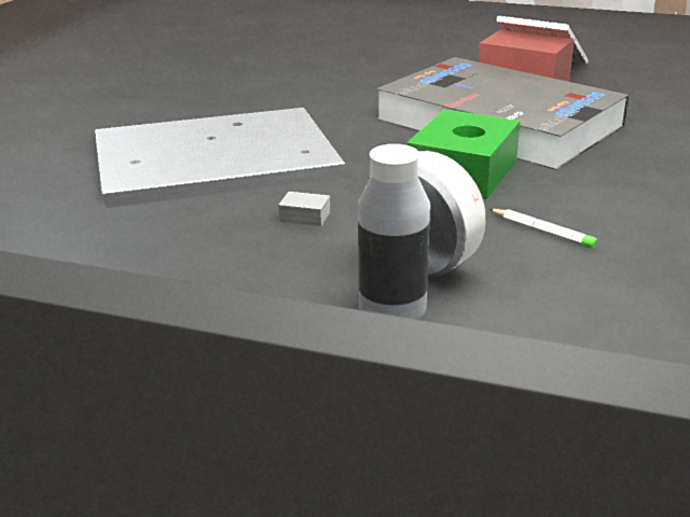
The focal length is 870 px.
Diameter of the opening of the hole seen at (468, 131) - 1.2 inches
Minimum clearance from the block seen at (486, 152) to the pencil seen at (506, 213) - 1.0 inches
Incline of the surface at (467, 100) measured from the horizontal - 0°
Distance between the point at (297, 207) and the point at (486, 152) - 6.5 inches
